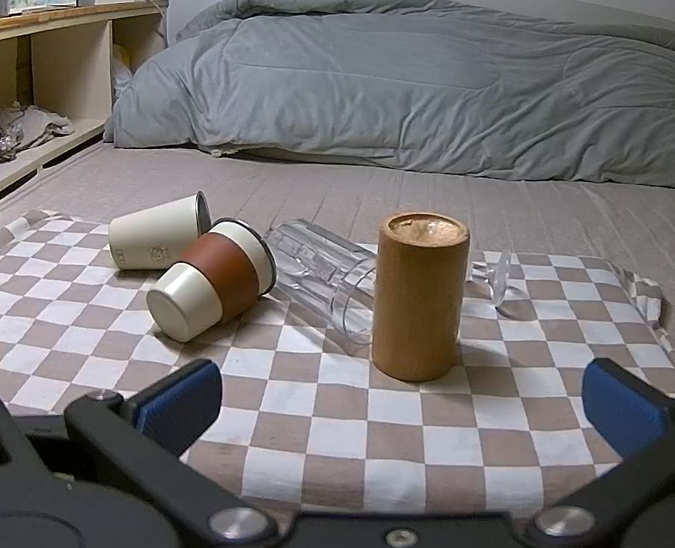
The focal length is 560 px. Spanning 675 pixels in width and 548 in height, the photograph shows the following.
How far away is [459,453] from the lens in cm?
37.2

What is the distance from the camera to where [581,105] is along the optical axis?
116.2 cm

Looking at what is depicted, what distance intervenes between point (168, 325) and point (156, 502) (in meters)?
0.425

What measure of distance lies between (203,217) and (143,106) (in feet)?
2.342

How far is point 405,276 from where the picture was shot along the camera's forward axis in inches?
16.13

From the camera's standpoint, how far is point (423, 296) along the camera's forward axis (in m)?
0.413

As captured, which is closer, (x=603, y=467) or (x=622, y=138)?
(x=603, y=467)

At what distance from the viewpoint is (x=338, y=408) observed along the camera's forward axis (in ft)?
1.356

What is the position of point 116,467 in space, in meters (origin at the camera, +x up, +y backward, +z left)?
(-0.028, -0.073, 0.032)

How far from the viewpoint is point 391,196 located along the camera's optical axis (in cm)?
103.0

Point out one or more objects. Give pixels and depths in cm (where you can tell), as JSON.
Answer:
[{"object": "checkered cloth", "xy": [319, 416], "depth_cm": 40.5}, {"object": "wooden cup", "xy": [420, 296], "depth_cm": 41.3}, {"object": "clear glass cup", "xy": [330, 278]}, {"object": "brown sleeve", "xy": [211, 278], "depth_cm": 47.2}, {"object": "cream cup", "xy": [158, 230], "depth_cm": 55.4}]

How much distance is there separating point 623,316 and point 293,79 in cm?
88.8

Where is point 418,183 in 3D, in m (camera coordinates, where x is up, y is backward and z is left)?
(0.182, -1.111, -0.163)

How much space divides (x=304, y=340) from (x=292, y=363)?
1.40 inches

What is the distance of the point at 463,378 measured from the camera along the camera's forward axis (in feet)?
1.458

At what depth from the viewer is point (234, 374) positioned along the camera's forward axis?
17.58 inches

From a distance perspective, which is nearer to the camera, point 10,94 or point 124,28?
point 10,94
